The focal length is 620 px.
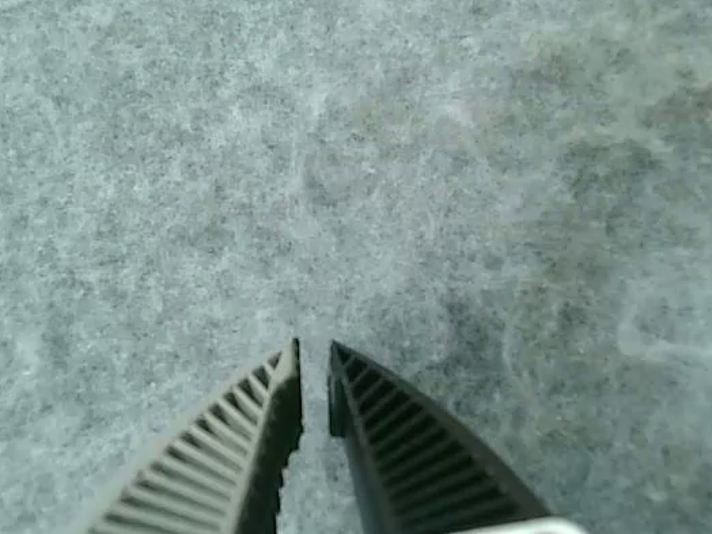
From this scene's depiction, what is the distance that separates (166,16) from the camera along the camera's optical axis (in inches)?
5.96

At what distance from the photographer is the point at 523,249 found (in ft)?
0.46

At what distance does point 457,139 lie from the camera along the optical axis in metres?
0.14

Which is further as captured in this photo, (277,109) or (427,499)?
(277,109)

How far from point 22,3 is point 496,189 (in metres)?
0.12

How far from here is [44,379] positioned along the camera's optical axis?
14.0 centimetres

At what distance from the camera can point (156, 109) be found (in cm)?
14.8

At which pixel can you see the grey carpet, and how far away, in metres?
(507, 162), 0.144 metres

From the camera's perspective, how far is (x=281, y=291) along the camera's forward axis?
14.1 cm

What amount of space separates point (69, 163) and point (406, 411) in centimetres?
10.0

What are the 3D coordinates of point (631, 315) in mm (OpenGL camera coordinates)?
(62, -11, -138)

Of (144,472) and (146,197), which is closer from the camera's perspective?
(144,472)

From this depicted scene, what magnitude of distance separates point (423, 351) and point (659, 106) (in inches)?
3.12

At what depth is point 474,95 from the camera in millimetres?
146

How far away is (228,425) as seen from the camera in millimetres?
104

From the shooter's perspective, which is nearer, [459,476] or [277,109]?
[459,476]

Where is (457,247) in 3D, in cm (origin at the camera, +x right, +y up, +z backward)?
(2.3, 0.4, -14.2)

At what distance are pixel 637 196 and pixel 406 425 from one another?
0.08m
